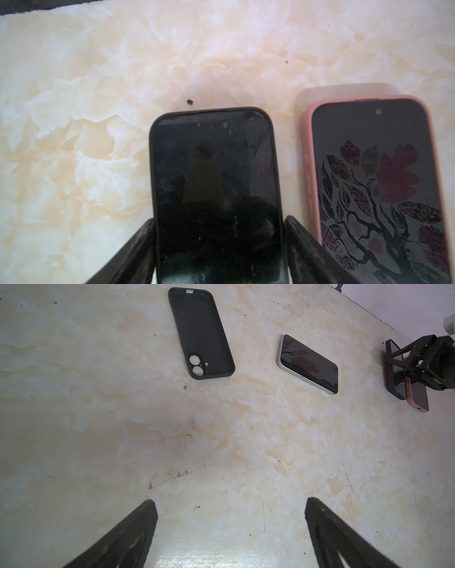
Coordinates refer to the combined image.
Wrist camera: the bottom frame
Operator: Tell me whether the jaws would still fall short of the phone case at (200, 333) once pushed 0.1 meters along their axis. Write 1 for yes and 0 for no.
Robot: 1
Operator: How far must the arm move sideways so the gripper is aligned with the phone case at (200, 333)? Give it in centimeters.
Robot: Left by 4.4 centimeters.
